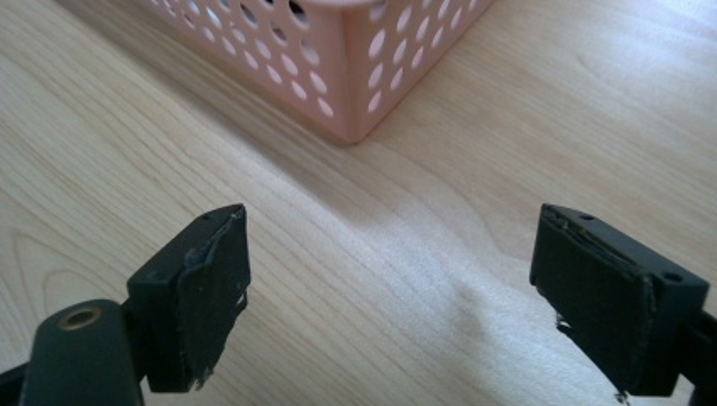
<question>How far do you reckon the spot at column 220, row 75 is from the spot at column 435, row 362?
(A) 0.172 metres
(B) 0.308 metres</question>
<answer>(A) 0.172 metres</answer>
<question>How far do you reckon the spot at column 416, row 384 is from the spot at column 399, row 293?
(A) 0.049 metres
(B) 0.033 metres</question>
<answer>(B) 0.033 metres</answer>
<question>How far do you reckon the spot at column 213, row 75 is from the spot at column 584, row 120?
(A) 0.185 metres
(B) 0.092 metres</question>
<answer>(A) 0.185 metres</answer>
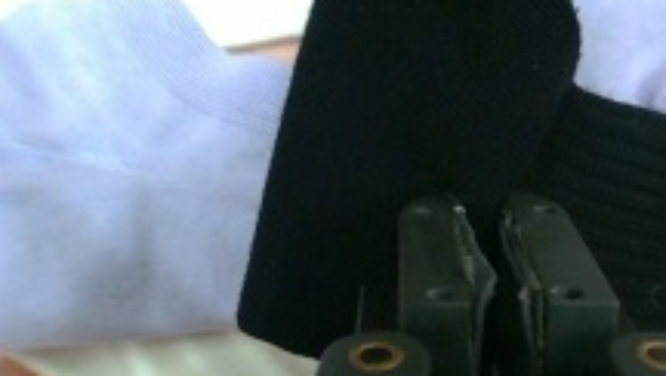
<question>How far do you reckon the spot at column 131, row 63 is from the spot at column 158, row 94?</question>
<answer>0.010 metres</answer>
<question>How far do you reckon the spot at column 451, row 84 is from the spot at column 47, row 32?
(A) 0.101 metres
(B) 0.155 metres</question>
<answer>(A) 0.101 metres</answer>
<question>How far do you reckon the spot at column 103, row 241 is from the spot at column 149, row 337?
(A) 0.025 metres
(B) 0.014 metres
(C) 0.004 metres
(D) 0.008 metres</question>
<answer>(A) 0.025 metres</answer>
